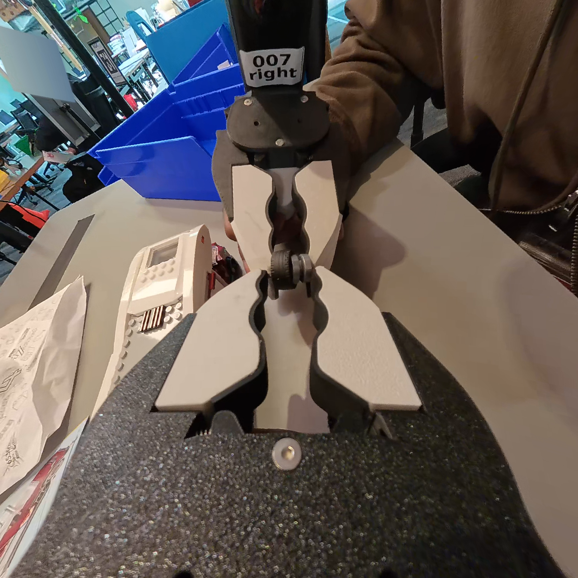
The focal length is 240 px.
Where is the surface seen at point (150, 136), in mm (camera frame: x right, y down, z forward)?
(-269, -296, 471)

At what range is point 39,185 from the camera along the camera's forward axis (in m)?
4.168

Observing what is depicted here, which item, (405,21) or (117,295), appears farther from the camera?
(117,295)

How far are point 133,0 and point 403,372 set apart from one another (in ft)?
23.008

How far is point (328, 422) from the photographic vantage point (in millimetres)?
164

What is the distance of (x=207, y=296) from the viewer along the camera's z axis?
0.186 meters

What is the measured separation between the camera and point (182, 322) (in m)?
0.089

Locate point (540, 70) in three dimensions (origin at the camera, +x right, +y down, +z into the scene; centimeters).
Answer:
(16.0, -13.9, 15.4)

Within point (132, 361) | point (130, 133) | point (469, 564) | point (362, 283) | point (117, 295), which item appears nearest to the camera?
point (469, 564)

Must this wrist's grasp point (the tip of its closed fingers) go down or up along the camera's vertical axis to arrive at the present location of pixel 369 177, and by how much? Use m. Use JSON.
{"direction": "up", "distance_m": 0.124}

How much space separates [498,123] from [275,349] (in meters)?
0.257

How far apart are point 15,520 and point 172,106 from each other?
623 mm

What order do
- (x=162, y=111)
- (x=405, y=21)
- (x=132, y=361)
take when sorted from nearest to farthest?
(x=132, y=361) < (x=405, y=21) < (x=162, y=111)

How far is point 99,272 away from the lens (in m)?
0.382

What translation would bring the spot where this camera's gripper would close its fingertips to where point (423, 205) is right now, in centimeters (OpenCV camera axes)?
(13.3, -7.2, 9.4)

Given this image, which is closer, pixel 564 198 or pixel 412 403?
pixel 412 403

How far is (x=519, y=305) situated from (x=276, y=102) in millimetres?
219

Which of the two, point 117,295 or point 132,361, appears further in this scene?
point 117,295

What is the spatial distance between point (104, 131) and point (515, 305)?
7.206 feet

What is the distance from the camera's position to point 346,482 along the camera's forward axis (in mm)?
46

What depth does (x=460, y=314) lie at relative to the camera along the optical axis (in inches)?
6.86

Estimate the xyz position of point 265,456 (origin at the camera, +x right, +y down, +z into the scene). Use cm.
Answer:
(-0.5, 3.4, 4.9)

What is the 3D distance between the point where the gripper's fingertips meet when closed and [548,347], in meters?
0.165

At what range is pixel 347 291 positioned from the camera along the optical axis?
0.346 feet

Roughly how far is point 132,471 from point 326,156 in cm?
18.2

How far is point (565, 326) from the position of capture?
0.150 meters

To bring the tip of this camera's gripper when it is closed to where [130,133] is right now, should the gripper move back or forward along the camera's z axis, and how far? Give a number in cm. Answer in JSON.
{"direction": "forward", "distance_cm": 30.1}
